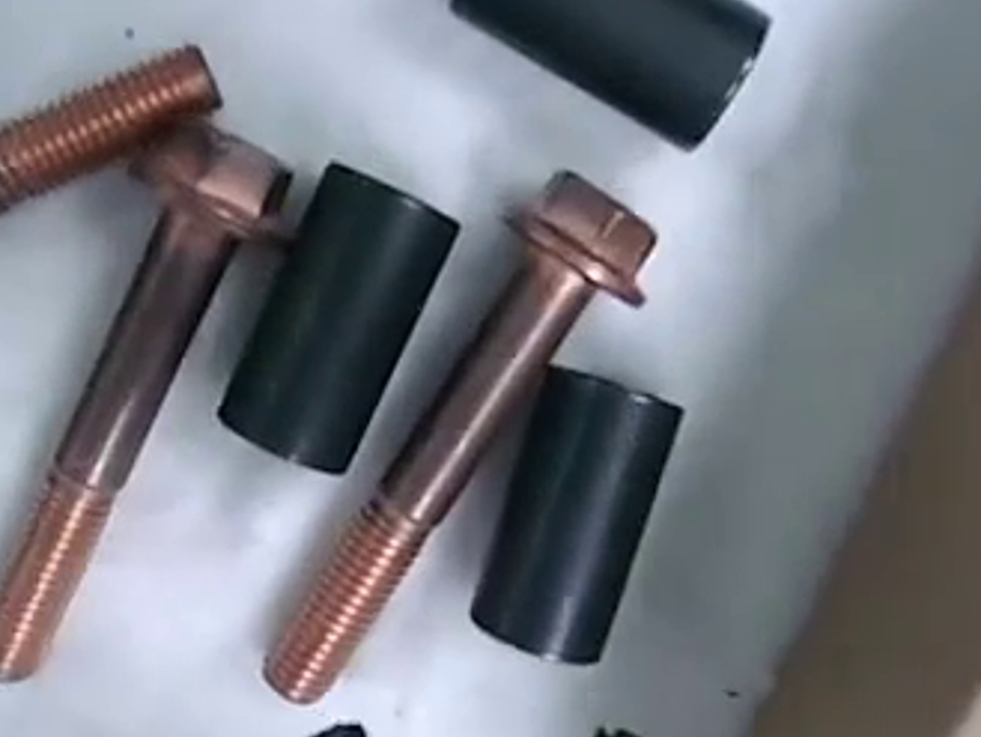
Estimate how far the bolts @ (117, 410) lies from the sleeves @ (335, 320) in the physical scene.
3 centimeters
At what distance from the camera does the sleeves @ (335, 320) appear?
16 centimeters
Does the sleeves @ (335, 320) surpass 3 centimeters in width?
nope
